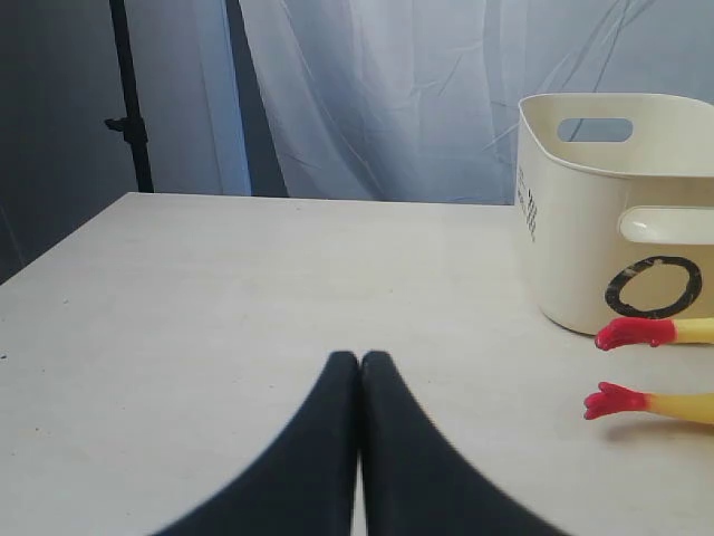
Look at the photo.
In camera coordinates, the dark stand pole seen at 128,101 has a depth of 0.788 meters.
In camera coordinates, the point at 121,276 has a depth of 0.554 meters.
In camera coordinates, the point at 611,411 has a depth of 0.332 meters.
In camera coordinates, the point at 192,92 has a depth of 1.086 meters.
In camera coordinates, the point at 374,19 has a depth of 0.776 meters.
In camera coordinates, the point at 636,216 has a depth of 0.397 meters.
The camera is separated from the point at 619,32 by 0.706 meters.
